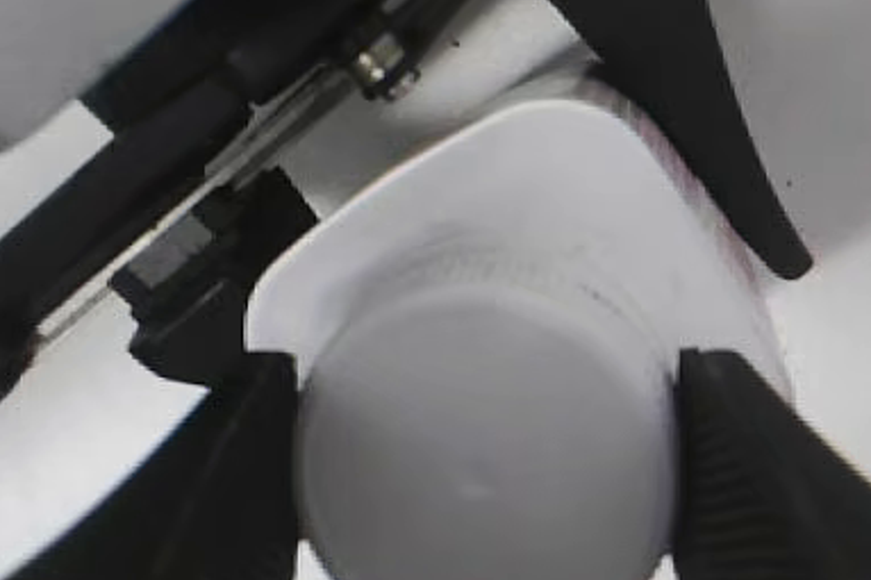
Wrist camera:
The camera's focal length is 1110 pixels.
Query: how far is the round cap at (478, 474) away from the gripper tips
(a) 0.7 inches
(b) 1.4 inches
Result: (a)
